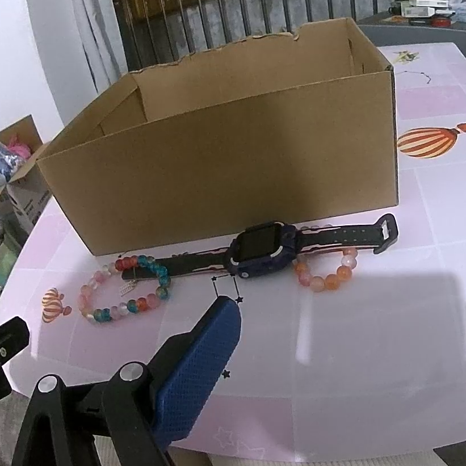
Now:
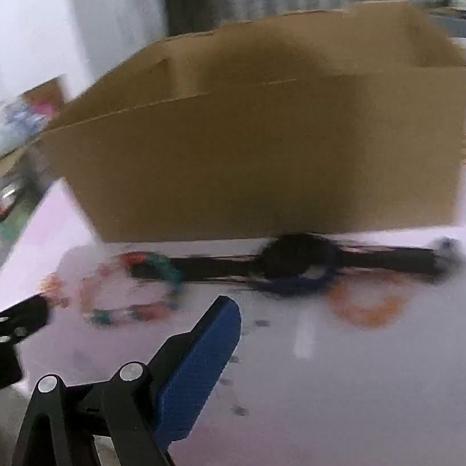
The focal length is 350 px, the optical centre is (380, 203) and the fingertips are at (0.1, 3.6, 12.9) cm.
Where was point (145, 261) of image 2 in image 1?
[136, 264]
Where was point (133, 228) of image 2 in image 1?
[122, 239]
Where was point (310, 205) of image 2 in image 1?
[272, 199]
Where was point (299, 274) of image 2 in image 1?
[266, 256]
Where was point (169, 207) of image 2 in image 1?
[153, 214]
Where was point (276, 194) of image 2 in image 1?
[243, 193]
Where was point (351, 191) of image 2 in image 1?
[304, 183]
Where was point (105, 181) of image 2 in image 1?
[96, 198]
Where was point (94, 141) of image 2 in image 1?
[82, 165]
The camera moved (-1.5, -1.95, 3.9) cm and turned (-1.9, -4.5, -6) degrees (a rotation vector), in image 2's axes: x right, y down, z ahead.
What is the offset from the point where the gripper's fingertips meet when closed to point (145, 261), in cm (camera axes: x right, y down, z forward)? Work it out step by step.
Match in image 1: (136, 264)
Lens distortion: too large to triangulate
Estimated depth ≈ 20.2 cm
Right of the camera ≈ -16.4 cm
Down from the camera ≈ 4.1 cm
Offset = (right, down, depth) − fingertips = (-16.4, 4.1, 20.2) − (0.1, 3.6, 12.9) = (-16.5, 0.5, 7.3) cm
Between the fingers? no
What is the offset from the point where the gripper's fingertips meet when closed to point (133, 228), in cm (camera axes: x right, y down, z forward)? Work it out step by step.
Match in image 1: (122, 239)
Lens distortion: too large to triangulate
Estimated depth ≈ 20.8 cm
Right of the camera ≈ -17.9 cm
Down from the camera ≈ 1.8 cm
Offset = (right, down, depth) − fingertips = (-17.9, 1.8, 20.8) − (0.1, 3.6, 12.9) = (-18.0, -1.8, 7.9) cm
Between the fingers? no
